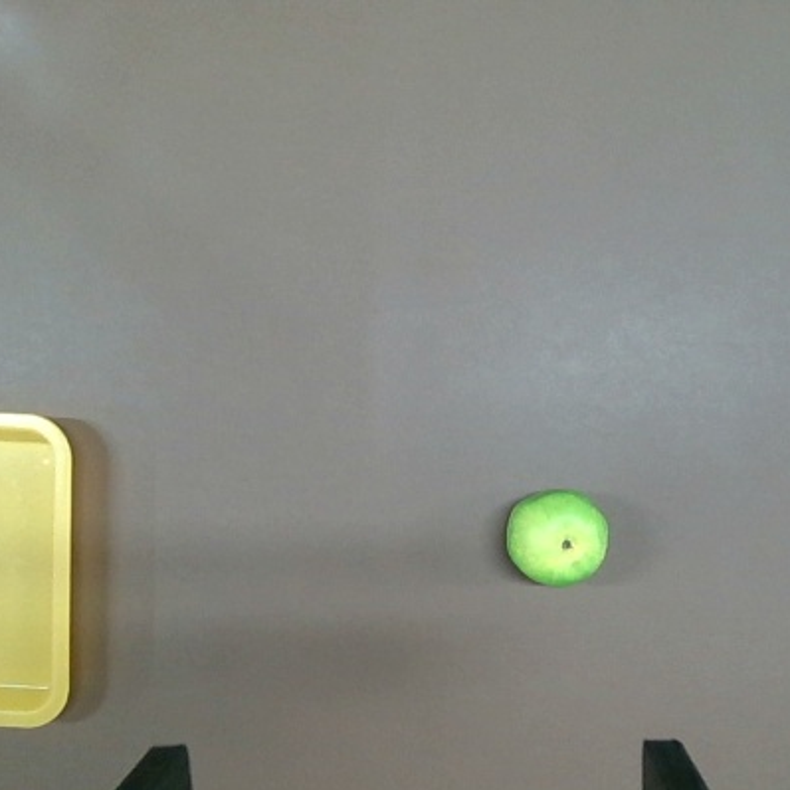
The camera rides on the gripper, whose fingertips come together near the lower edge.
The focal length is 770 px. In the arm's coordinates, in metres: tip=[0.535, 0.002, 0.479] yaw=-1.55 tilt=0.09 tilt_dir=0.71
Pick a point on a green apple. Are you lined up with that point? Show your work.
Green apple: at (557, 529)
Where the gripper would land: (481, 521)
Offset right in the image ≈ 0.058 m
Offset up in the image ≈ 0.001 m
Image right, in the arm's axes = (cos(yaw), sin(yaw)) = (cos(-1.55), sin(-1.55)) = (0.021, -1.000)
Image up, in the arm's axes = (-sin(yaw), cos(yaw)) = (1.000, 0.021)
Move = offset right · image right + offset up · image up = 0.058 · (0.021, -1.000) + 0.001 · (1.000, 0.021) = (0.002, -0.058) m
Target = tip + move = (0.535, 0.002) + (0.002, -0.058) = (0.537, -0.056) m
Length of the move = √(0.002² + (-0.058)²) = 0.058 m
Lined up (within 0.02 m)? 0.058 ≥ 0.02, so no
